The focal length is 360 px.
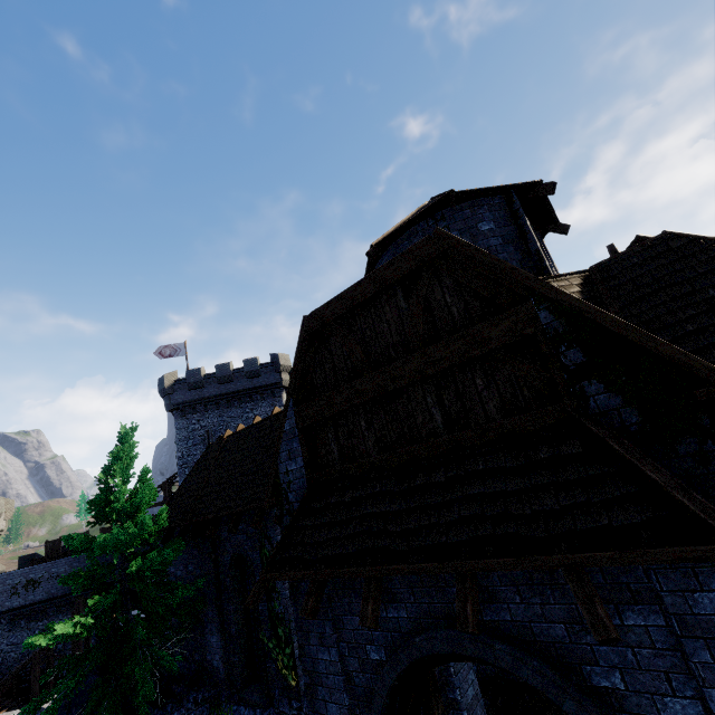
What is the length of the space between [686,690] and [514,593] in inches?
58.9

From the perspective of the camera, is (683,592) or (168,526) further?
(168,526)

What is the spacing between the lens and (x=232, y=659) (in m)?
11.9

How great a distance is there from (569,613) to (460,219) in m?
8.03

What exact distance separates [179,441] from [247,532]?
2237 centimetres

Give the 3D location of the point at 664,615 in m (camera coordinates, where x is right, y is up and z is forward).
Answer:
(2.88, -2.42, 3.36)

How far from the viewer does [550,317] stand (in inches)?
165

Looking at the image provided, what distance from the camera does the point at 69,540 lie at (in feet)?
36.7

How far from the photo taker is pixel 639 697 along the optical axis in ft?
11.2

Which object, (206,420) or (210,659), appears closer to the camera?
(210,659)

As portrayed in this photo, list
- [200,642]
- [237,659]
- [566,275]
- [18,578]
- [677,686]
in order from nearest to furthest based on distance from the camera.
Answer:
[677,686], [566,275], [237,659], [200,642], [18,578]

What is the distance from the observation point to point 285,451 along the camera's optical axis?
6.83 meters

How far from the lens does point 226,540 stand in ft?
42.2

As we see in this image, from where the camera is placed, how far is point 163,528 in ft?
48.0

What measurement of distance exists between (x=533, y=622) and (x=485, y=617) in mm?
560

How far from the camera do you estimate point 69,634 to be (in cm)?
982

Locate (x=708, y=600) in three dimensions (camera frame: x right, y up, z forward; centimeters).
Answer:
(310, -214, 315)

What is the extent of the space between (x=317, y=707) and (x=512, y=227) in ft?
33.9

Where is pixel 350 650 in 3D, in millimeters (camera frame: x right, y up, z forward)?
(-112, -4512, 5500)

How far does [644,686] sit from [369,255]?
8.97 meters

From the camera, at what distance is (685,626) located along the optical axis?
323cm

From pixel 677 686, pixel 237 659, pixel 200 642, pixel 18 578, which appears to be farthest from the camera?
pixel 18 578

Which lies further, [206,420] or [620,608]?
[206,420]
